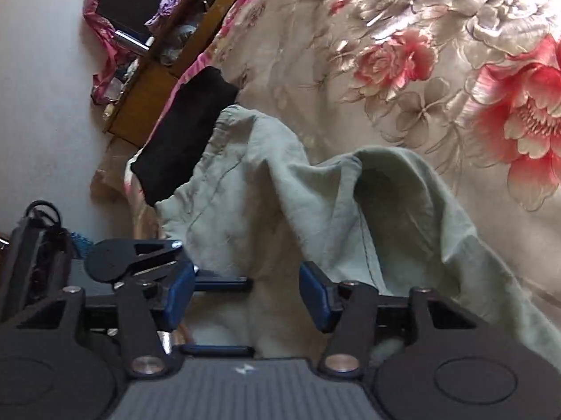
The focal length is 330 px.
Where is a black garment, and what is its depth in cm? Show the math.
Location: (163, 167)
Opposite edges: (144, 197), (221, 74)
Span in the image = sqrt((221 - 144)^2 + (197 - 74)^2) = 145 px
Physical span: about 23.7 cm
Distance = focal length * physical span / span in the image = 330 * 23.7 / 145 = 53.9 cm
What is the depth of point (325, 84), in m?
0.279
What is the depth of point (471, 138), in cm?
14.6
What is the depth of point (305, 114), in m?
0.294
